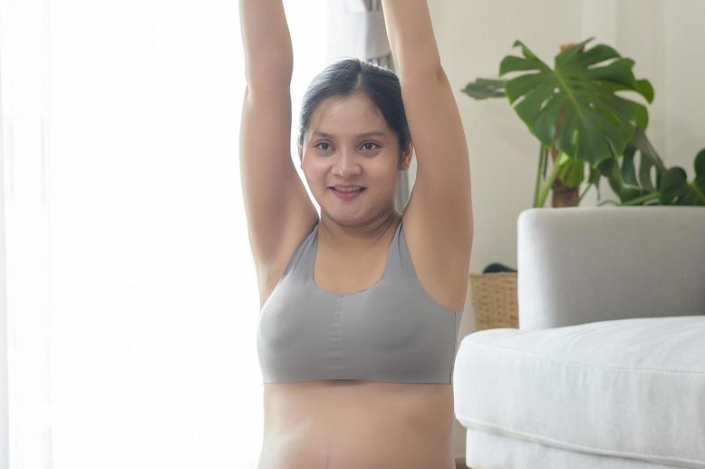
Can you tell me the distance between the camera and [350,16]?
3.55m

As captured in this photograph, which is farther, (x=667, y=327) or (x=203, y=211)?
(x=203, y=211)

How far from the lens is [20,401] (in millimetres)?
3158

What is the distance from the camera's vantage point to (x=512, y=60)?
366cm

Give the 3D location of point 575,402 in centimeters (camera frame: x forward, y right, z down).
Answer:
(257, 45, 33)

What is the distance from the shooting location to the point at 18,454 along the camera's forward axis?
3137 millimetres

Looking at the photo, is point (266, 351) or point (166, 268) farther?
point (166, 268)

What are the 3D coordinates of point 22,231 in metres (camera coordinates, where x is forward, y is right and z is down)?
(3.19, -0.81, -0.01)

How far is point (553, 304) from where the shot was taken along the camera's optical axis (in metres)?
2.97

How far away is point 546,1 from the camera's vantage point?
163 inches

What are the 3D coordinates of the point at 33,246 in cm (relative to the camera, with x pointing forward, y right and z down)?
(319, -78, 3)

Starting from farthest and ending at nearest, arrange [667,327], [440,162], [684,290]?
[684,290] → [667,327] → [440,162]

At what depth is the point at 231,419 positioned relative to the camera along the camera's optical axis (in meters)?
3.37

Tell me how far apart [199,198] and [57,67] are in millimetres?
479

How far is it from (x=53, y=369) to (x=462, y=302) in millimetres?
1620

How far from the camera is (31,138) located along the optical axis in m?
3.20

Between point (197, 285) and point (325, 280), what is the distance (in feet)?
4.90

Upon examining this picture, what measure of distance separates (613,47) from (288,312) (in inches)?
99.4

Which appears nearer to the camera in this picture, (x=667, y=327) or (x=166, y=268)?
(x=667, y=327)

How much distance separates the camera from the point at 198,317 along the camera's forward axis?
3.36m

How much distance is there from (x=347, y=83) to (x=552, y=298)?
3.97 feet

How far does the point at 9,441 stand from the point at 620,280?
4.93 feet

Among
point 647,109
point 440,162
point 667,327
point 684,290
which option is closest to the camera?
point 440,162
